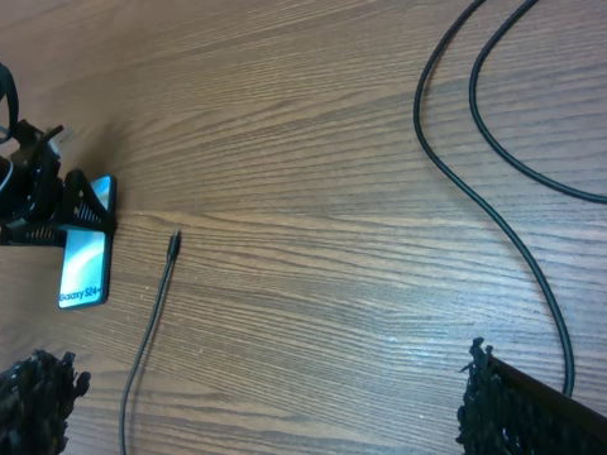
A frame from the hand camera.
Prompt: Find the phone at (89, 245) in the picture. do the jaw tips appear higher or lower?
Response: Lower

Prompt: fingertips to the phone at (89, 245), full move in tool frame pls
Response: Left 21.5 cm, then down 14.8 cm, then forward 35.0 cm

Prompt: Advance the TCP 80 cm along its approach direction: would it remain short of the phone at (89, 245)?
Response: No

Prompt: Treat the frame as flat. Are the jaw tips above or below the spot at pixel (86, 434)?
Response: Above

